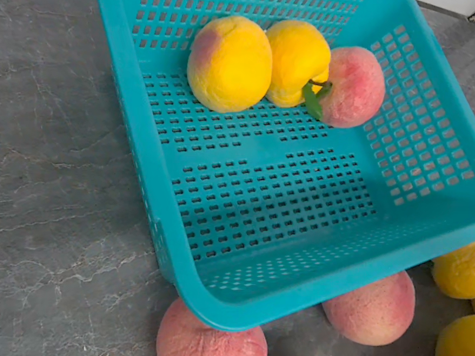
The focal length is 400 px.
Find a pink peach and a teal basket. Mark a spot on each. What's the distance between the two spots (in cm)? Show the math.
Pink peach: at (371, 313), depth: about 30.9 cm
Teal basket: at (292, 208), depth: about 38.4 cm
Offset across the image: about 8.3 cm
Depth offset = 38.4 - 30.9 = 7.5 cm
Total distance = sqrt(offset across the image^2 + depth offset^2) = sqrt(8.3^2 + 7.5^2) = 11.2 cm
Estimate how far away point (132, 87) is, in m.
0.230
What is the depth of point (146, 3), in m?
0.324
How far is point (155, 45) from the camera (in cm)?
36.2
